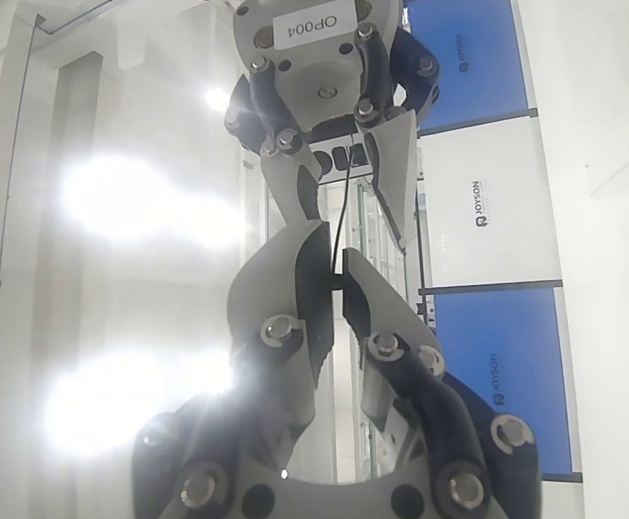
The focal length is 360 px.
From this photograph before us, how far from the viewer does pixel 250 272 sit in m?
0.107

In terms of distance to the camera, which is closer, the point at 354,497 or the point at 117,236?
the point at 354,497

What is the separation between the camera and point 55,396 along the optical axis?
177.63 inches

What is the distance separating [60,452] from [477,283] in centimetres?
488.2

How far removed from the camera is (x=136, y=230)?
4860 mm

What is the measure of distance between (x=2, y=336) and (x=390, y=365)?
5.627 m

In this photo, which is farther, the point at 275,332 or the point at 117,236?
the point at 117,236

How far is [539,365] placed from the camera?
2.616 m

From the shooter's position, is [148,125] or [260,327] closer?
[260,327]

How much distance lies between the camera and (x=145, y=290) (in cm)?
478.4

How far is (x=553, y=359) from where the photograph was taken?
258.6 cm

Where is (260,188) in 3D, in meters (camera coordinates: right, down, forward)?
(-0.744, -0.991, 5.006)

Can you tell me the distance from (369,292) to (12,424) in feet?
18.151

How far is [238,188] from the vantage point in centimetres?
478.4

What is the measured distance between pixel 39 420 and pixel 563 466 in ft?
18.162

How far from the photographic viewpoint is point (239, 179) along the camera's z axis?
4808 millimetres

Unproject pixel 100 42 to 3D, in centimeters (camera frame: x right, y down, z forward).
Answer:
(-304.9, -307.3, 501.0)
